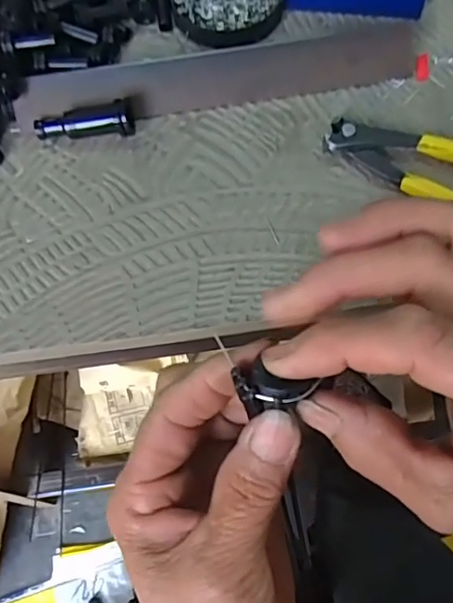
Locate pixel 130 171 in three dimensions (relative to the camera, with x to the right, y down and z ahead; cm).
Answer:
(-6.5, -8.8, 39.7)

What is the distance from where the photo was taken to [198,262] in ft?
1.179

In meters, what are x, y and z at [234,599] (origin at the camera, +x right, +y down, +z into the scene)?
(0.002, 0.090, 0.161)

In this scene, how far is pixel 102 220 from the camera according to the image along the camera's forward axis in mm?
381

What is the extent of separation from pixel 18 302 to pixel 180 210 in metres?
0.118

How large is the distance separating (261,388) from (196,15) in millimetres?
382

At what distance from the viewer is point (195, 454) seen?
19.1 centimetres

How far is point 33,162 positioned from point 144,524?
304mm

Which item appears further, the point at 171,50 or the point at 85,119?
the point at 171,50

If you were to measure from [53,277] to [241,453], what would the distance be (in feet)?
0.766

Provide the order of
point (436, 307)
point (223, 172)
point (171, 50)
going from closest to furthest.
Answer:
point (436, 307), point (223, 172), point (171, 50)

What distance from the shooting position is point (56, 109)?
0.413 metres

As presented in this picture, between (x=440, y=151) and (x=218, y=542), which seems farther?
(x=440, y=151)

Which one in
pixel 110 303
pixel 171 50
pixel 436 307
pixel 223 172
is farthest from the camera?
pixel 171 50

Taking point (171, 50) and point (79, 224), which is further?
point (171, 50)

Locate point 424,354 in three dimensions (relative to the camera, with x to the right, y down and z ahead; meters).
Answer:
(0.051, 0.013, 0.137)

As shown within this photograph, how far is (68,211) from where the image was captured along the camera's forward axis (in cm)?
38.6

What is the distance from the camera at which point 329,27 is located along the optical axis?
454mm

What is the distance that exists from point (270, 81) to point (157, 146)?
0.313 ft

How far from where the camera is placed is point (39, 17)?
42.7 centimetres

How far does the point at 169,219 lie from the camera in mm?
376

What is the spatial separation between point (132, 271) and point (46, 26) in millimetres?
201

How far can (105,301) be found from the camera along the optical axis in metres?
0.352
